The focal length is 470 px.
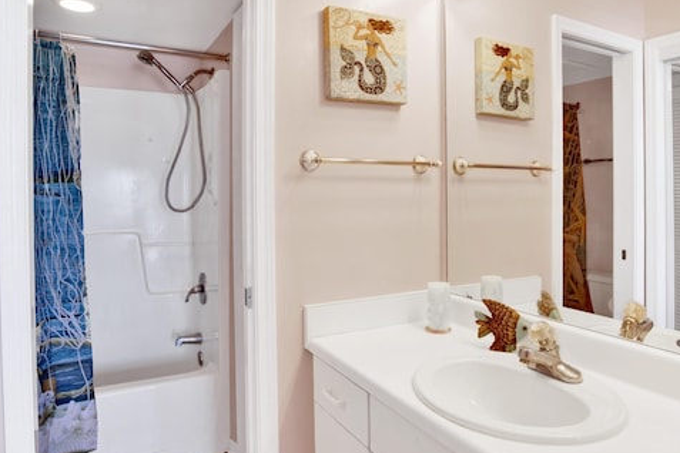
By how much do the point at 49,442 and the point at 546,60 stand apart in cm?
241

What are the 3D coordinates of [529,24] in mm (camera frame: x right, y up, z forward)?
(611, 650, 1472)

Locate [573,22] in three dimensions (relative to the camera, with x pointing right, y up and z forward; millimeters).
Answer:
(686, 599, 1335)

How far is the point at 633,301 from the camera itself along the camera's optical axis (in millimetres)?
1218

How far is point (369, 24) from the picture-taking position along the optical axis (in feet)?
5.17

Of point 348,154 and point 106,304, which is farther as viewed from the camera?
point 106,304

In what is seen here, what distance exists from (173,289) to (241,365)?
93cm

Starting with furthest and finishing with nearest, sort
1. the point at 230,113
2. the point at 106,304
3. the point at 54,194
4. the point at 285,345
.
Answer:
the point at 106,304 > the point at 230,113 > the point at 54,194 > the point at 285,345

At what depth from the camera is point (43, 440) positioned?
81.4 inches

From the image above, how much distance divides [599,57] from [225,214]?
1789 millimetres

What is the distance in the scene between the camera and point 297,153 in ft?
5.01

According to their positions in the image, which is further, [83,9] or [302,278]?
[83,9]

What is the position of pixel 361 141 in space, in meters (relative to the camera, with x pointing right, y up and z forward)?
(0.08, 0.29, 1.62)

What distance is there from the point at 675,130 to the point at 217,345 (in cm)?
221

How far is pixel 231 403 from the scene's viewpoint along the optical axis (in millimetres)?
2412

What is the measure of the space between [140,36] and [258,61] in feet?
5.37

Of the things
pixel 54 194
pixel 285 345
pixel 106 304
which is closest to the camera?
pixel 285 345

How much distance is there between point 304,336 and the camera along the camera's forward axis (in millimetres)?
1577

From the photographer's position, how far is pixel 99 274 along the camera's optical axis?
288 cm

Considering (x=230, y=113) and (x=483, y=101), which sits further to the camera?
(x=230, y=113)

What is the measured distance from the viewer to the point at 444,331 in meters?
1.61

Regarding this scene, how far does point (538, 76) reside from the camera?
1486 mm

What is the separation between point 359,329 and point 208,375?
3.50 feet
